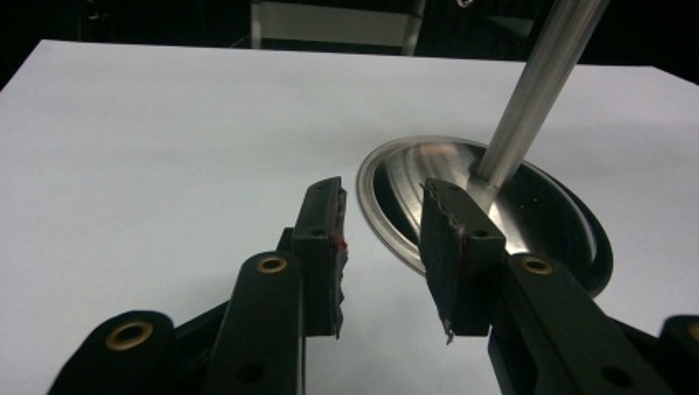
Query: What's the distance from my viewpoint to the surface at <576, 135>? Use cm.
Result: 31.9 centimeters
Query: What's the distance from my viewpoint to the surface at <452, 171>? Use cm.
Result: 22.5 centimeters
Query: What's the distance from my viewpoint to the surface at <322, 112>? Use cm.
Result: 27.5 centimeters
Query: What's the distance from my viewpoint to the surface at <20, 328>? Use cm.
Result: 12.1 centimeters
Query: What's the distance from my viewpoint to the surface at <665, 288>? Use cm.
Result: 18.3 centimeters
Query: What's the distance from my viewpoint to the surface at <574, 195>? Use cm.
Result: 22.9 centimeters
